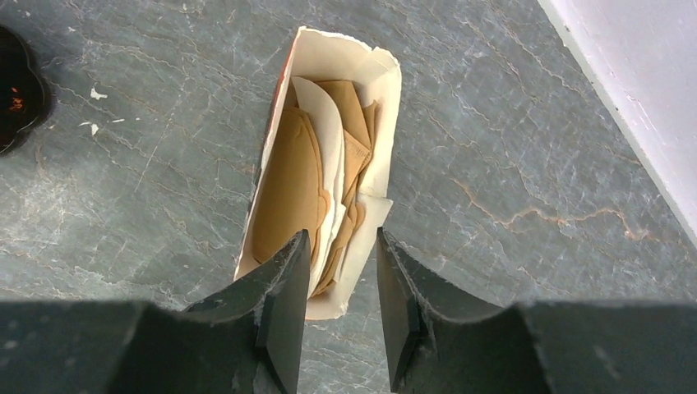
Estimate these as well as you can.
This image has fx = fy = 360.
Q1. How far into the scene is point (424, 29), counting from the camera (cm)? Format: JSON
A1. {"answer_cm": 31.5}

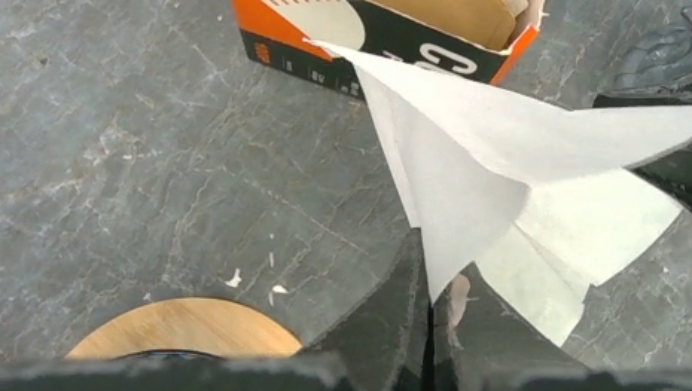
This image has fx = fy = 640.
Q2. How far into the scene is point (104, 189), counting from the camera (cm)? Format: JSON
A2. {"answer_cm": 37.8}

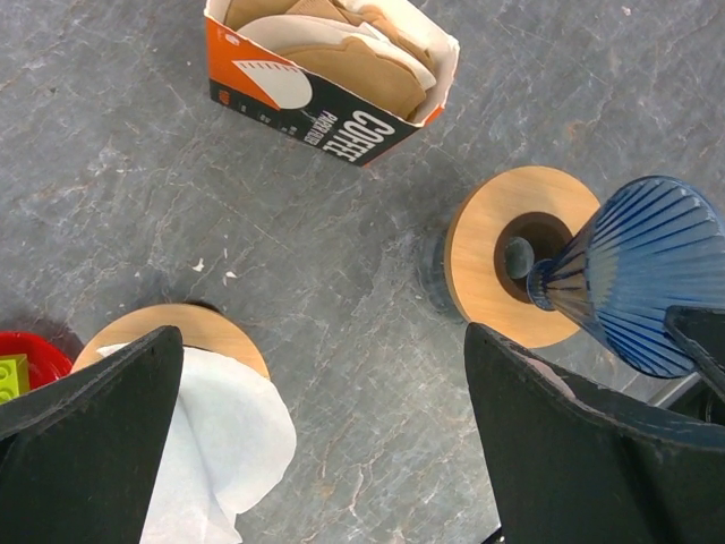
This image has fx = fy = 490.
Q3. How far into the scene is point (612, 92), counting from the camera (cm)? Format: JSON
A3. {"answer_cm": 47.0}

